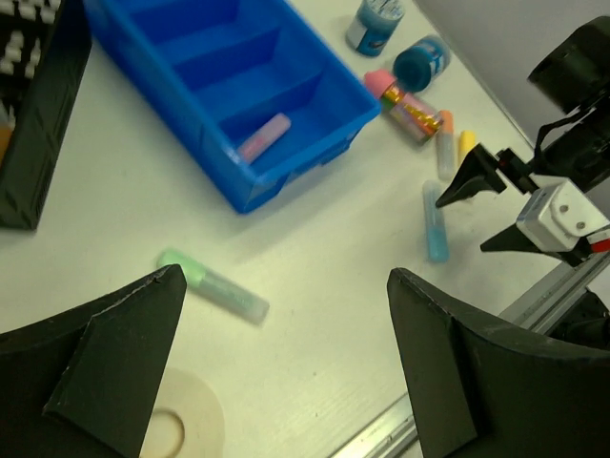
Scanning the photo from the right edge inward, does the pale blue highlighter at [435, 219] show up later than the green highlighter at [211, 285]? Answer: no
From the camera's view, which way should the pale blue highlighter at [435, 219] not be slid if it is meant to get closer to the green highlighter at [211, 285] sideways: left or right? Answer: right
